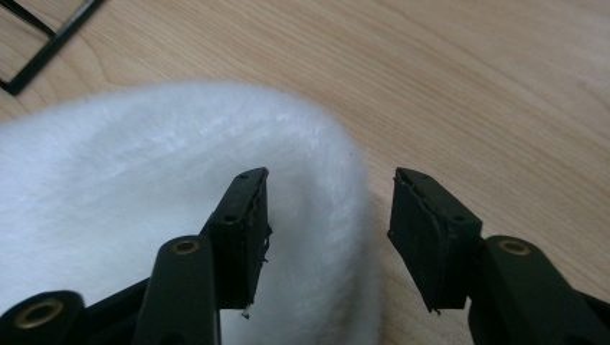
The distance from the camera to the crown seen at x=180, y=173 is 5.4 in.
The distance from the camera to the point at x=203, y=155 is 5.4 in.
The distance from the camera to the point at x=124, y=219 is 5.2 in.
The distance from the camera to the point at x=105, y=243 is 5.1 in.
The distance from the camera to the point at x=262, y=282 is 4.9 in.
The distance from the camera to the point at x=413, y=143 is 5.3 in.
